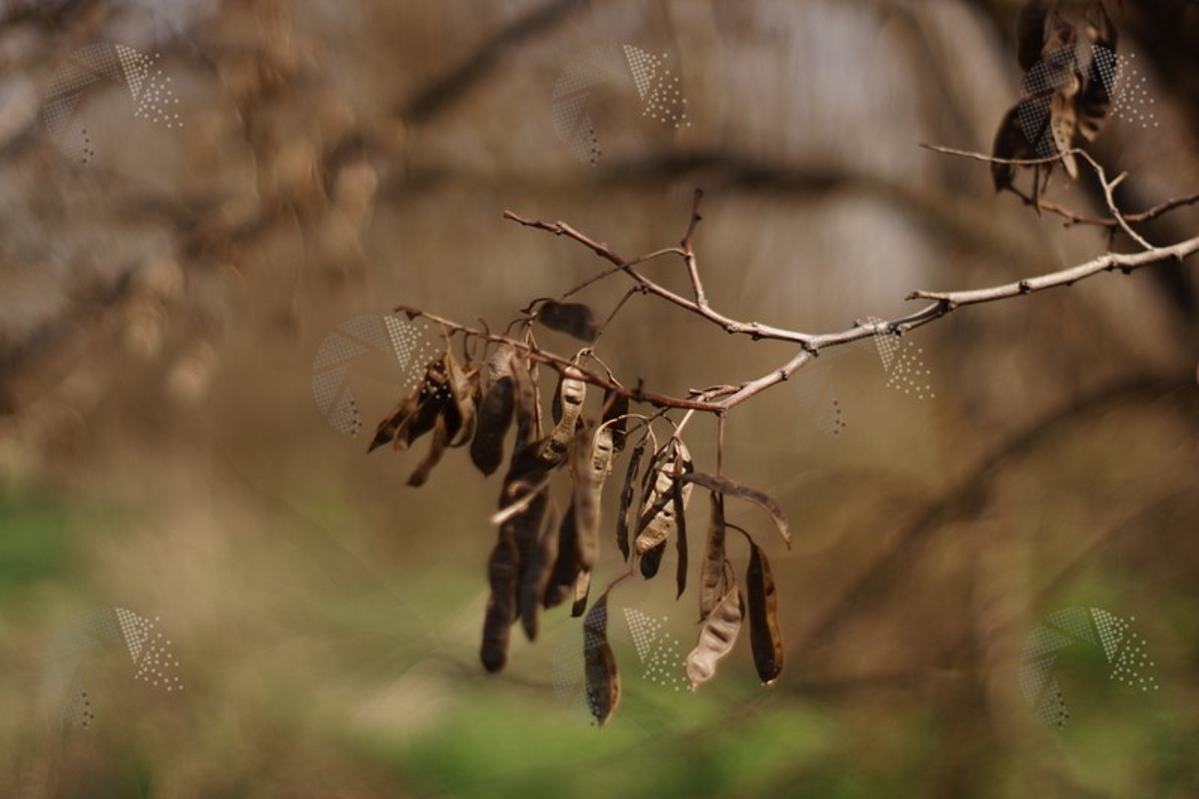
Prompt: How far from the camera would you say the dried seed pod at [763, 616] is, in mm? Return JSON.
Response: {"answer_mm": 908}

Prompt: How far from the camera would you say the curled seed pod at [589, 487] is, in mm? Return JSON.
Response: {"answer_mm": 835}

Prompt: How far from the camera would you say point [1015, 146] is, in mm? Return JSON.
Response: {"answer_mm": 1206}

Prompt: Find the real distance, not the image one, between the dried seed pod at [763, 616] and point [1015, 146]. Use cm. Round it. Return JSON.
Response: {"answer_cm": 46}

